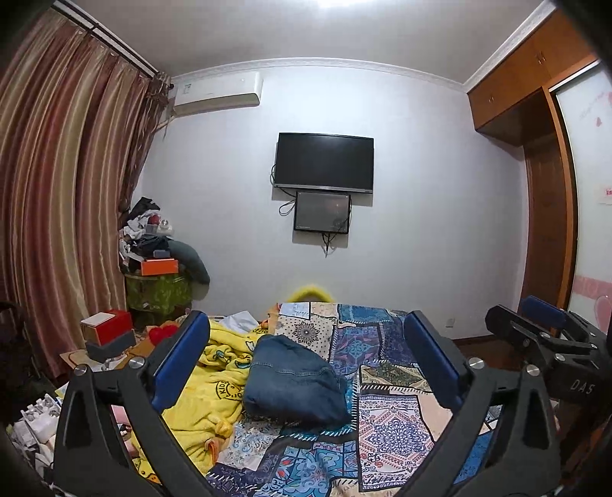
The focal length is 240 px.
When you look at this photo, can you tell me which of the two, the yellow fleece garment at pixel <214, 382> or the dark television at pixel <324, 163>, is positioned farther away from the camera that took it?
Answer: the dark television
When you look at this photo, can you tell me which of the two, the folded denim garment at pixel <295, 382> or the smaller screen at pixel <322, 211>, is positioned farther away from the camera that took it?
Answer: the smaller screen
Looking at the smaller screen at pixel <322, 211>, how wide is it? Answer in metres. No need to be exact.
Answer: ~0.40 metres
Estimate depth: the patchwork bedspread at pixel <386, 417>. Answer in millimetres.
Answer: ~431 millimetres
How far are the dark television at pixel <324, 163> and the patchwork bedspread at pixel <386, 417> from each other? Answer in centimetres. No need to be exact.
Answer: ~165 centimetres
